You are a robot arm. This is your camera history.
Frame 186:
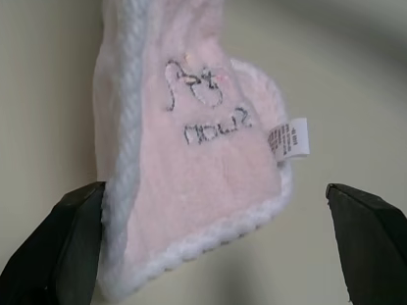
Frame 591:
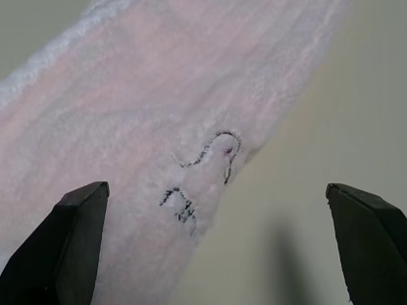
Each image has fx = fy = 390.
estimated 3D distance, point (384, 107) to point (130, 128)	13.6 cm.
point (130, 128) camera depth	16.0 cm.
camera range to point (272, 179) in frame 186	21.4 cm.
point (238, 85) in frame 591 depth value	18.7 cm.
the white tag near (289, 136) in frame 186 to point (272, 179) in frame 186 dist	2.6 cm.
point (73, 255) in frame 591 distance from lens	8.8 cm.
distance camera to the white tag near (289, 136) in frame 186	21.8 cm.
